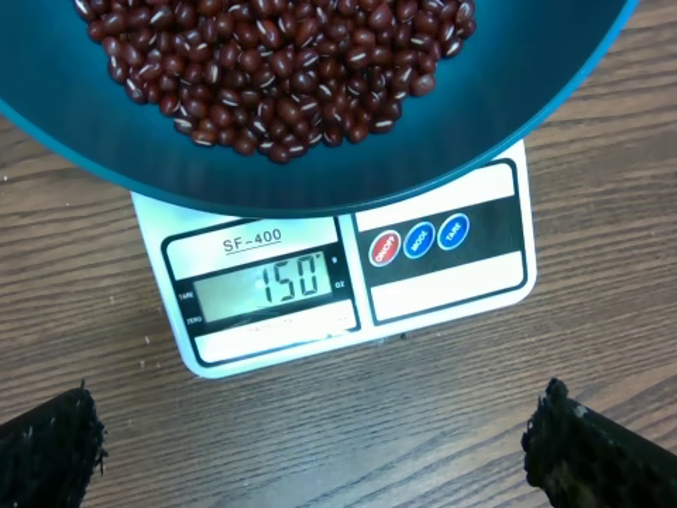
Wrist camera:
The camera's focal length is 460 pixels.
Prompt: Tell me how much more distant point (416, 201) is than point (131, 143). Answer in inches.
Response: 2.6

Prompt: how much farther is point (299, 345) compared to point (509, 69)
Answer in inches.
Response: 2.3

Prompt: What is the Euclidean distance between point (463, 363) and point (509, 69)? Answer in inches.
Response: 5.2

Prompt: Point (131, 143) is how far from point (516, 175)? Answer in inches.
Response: 5.6

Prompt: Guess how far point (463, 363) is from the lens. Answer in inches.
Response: 8.4

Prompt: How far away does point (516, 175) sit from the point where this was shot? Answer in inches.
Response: 7.3

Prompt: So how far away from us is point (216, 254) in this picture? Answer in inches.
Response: 6.9

